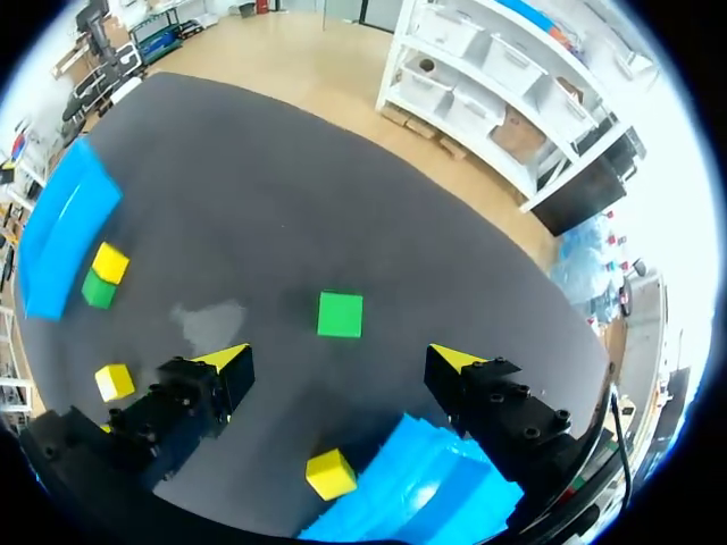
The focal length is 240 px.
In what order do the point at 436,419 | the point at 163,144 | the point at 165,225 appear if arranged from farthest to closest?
the point at 163,144 > the point at 165,225 > the point at 436,419

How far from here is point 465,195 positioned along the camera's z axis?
1.142 m

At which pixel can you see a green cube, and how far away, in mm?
(341, 313), 161 mm

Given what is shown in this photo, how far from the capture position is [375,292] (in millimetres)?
197

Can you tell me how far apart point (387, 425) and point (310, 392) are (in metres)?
0.071

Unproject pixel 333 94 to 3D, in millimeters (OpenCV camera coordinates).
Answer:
(-105, -1115, 1280)

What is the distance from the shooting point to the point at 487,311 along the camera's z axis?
201mm

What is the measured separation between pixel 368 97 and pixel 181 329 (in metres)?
1.649

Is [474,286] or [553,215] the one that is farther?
[553,215]

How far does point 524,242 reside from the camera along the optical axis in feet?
3.639

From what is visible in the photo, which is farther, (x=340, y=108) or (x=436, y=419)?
(x=340, y=108)

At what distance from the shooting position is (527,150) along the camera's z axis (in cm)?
98.6

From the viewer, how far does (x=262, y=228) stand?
20.4cm

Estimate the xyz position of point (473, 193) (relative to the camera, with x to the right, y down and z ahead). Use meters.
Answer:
(0.677, -0.394, 1.152)

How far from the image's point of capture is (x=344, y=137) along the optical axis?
24.2cm

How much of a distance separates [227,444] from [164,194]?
0.266 meters

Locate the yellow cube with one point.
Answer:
[332,475]

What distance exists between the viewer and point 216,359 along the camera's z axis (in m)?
0.081

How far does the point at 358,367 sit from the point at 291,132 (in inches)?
9.92
